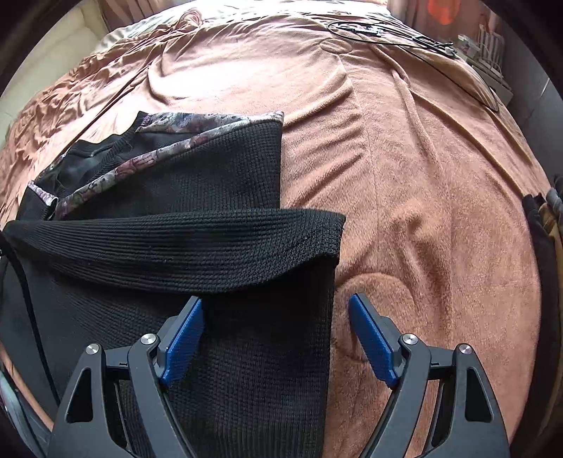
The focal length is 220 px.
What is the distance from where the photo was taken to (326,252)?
0.097m

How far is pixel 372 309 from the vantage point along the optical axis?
3.66 inches

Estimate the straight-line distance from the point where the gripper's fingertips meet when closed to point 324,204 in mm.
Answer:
66

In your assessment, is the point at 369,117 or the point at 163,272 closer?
the point at 163,272

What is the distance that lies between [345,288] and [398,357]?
0.059 metres

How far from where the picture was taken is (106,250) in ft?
0.379

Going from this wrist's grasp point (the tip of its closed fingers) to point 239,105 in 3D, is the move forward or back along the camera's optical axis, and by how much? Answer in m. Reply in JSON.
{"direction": "forward", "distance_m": 0.068}

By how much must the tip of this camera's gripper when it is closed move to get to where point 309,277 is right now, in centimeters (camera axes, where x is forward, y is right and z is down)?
(-2.1, 1.4, -1.7)

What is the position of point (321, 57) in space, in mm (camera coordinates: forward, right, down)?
(231, 61, -259)

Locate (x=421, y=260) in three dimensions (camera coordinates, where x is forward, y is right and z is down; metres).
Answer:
(0.117, 0.090, 0.014)

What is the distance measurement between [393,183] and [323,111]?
0.324 ft

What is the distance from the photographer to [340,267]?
124mm

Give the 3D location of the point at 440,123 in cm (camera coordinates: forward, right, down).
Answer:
(17.2, 18.2, -12.9)

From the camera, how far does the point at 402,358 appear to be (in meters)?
0.062

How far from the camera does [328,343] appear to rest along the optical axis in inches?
3.90

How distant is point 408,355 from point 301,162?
0.140m

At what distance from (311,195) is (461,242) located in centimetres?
11.9

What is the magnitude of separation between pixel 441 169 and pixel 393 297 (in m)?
0.123

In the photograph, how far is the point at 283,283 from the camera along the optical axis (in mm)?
110

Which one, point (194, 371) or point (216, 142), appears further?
point (216, 142)

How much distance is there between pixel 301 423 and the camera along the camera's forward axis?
8.0cm

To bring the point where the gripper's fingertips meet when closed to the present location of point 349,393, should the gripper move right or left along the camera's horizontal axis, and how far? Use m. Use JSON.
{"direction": "right", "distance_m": 0.038}

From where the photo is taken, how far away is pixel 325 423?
0.297ft

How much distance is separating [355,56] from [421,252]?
0.995 feet
